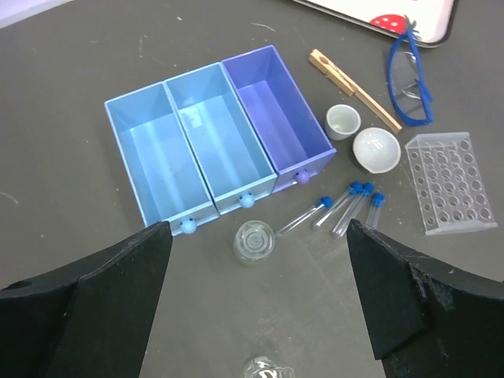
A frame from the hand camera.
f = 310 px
If something struck the white dish at (376,149) on its right as seen in the photo, would the white dish at (376,149) move toward the edge or the middle of the frame?
Answer: the middle
To get rid of the white dish at (376,149) with a single half-width crop, which side should I cut away, left or right?
Answer: right
